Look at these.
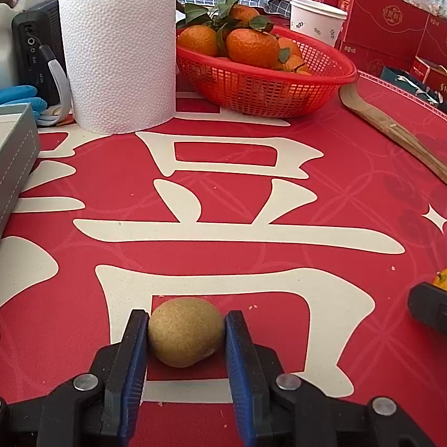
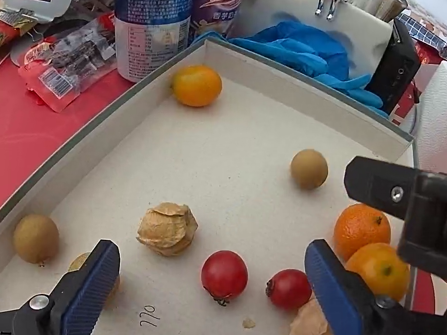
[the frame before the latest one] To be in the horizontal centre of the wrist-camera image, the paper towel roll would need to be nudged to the right.
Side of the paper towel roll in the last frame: right.
